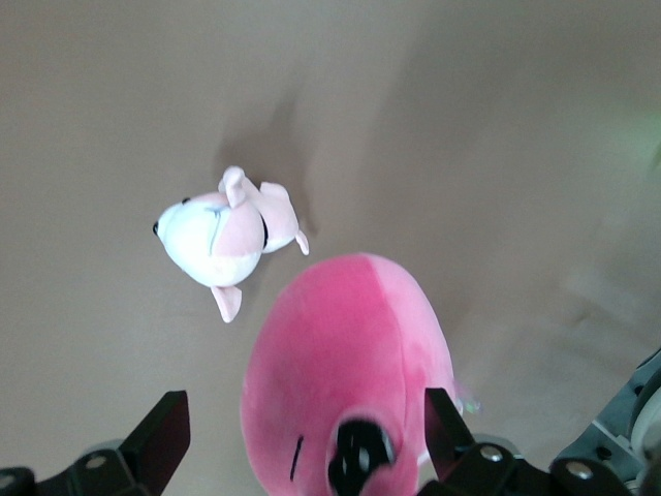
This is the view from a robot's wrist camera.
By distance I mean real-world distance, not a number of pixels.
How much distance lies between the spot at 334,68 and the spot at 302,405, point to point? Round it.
Looks like 43 cm.
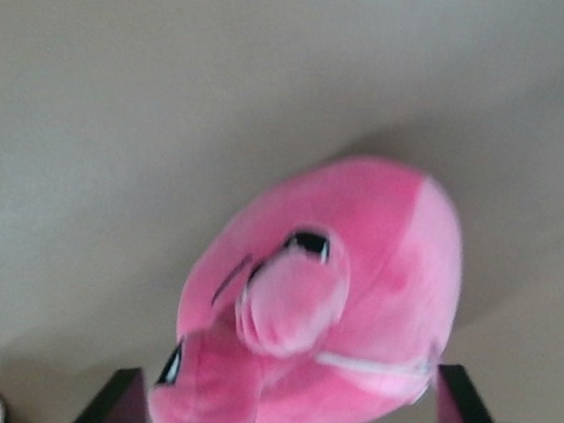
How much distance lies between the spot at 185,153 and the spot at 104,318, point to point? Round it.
Looks like 16 cm.
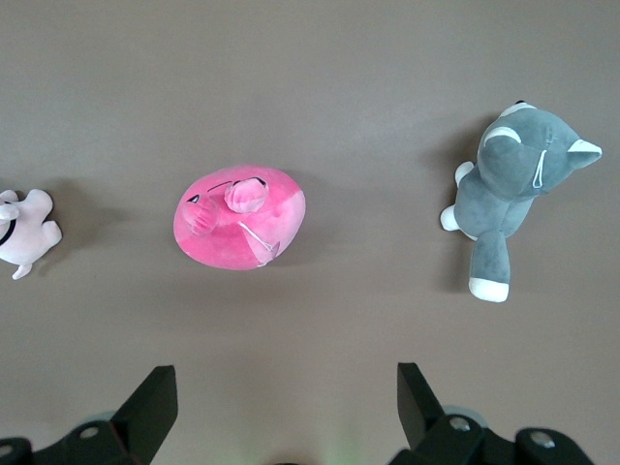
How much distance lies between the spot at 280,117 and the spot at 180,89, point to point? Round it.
Looks like 16 cm.
